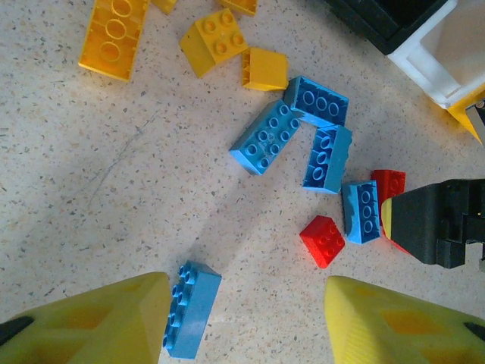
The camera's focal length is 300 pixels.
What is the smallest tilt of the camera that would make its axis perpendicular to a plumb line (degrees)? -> Approximately 62°
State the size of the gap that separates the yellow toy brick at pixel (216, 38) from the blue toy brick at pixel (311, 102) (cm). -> Approximately 6.3 cm
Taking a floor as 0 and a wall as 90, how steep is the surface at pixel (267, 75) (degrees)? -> Approximately 1°
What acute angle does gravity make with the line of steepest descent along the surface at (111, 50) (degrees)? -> Approximately 88°
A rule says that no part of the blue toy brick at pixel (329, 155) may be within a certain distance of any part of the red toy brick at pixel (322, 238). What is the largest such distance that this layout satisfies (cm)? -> Approximately 2.7 cm
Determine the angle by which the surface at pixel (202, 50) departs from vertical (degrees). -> Approximately 2°
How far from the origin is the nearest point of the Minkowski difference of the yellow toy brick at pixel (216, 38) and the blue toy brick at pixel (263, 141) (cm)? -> Approximately 5.2 cm
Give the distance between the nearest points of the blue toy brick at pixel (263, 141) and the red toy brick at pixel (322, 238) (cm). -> Approximately 8.1 cm
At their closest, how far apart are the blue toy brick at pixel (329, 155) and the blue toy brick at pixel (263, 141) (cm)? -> Approximately 3.8 cm
